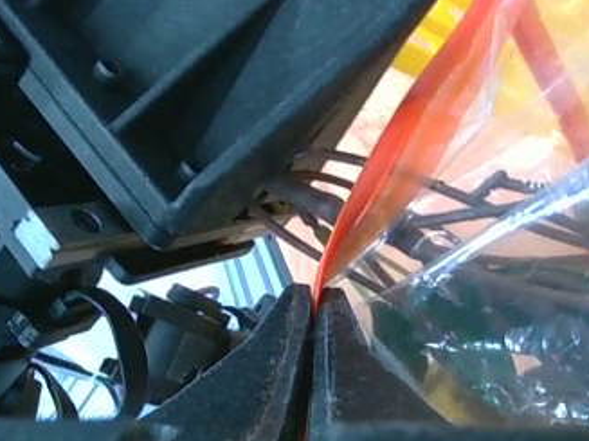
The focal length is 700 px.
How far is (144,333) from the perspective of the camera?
1.672 ft

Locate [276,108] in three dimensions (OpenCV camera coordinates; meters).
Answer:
(-0.003, -0.021, 0.130)

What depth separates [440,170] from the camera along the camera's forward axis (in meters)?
0.152

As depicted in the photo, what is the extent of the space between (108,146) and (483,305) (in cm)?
8.5

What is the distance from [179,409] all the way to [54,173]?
0.264 feet

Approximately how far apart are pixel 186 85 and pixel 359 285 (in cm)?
5.4

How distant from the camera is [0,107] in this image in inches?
5.90

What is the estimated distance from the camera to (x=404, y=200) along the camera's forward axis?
0.491 ft

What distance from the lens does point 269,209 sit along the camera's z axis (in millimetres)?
164

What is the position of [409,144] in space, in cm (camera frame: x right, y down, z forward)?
(2.5, -1.7, 15.1)

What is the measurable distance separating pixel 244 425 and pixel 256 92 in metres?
0.080

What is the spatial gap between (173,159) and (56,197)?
0.024 metres

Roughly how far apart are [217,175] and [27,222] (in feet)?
0.113

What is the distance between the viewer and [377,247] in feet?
0.486

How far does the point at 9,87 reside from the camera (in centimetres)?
14.8

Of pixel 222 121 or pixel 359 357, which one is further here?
pixel 222 121

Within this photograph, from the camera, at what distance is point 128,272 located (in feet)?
0.473

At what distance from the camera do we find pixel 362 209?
0.145 metres

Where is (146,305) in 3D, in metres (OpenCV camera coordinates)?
(-0.104, 0.060, 0.506)
